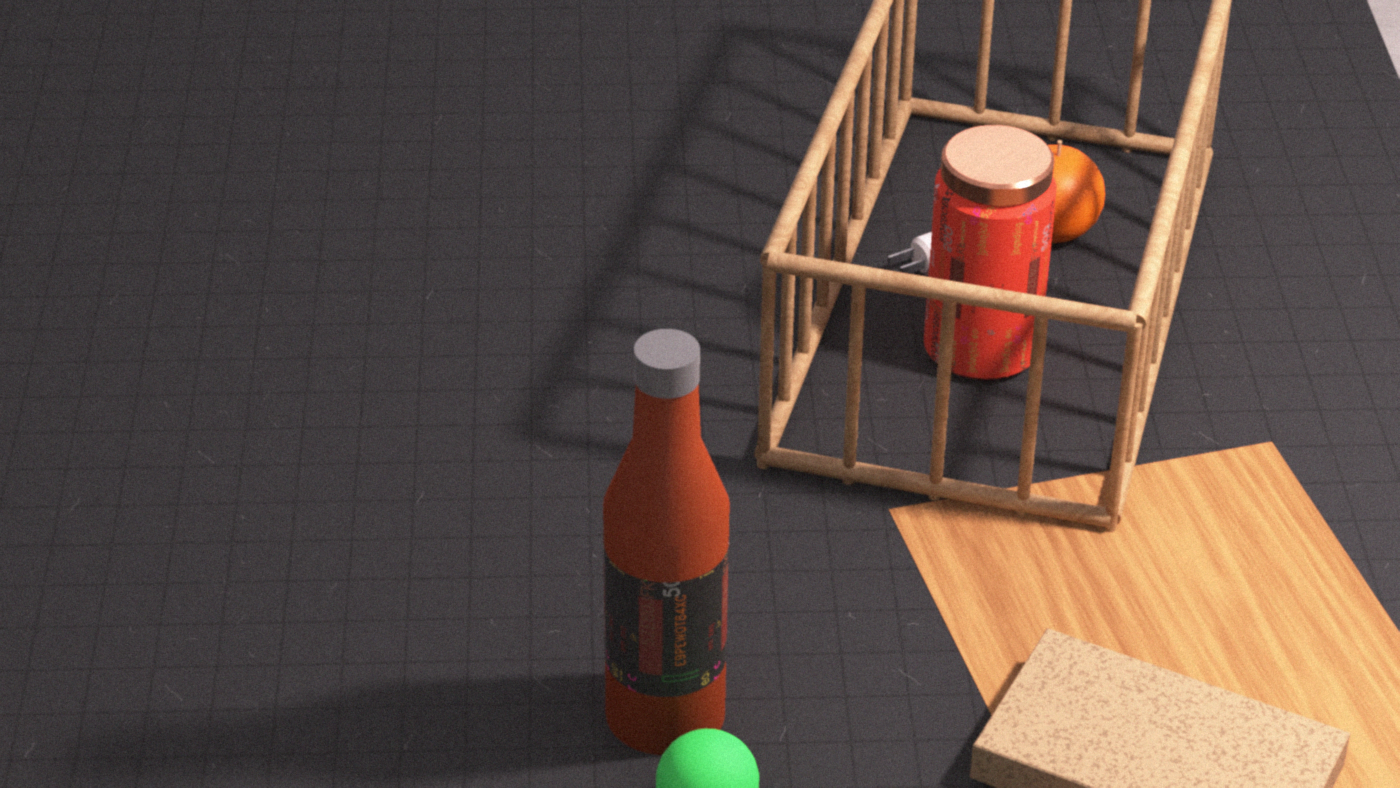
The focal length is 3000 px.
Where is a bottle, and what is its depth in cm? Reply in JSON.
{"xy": [665, 559], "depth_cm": 140.7}
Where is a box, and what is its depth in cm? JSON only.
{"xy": [1143, 729], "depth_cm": 147.1}
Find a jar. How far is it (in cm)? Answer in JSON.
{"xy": [991, 243], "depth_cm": 165.7}
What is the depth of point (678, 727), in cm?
147.7
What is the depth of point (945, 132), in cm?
192.6
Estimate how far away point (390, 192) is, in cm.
186.7
